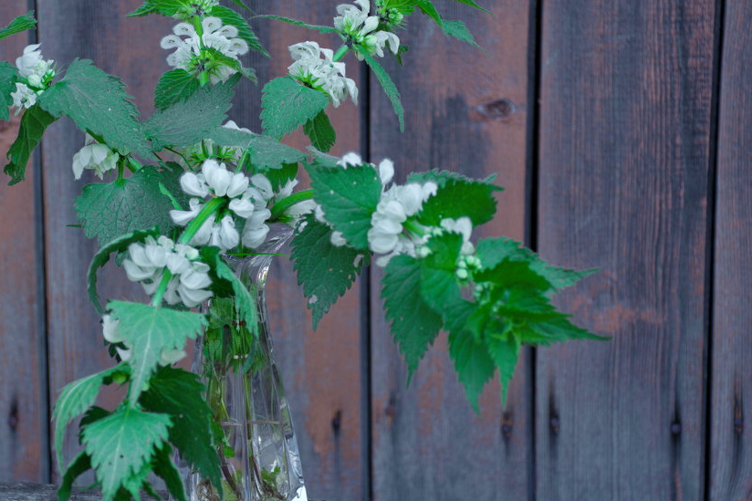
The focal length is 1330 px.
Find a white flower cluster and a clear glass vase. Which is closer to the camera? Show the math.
White flower cluster: at (237, 205), depth ≈ 69.9 cm
Clear glass vase: at (245, 445), depth ≈ 80.8 cm
Depths: 69.9 < 80.8
Answer: white flower cluster
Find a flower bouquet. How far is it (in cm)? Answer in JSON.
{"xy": [216, 220], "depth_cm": 70.6}
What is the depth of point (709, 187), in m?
1.10
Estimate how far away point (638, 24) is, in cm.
108.9
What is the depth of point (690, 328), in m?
1.12
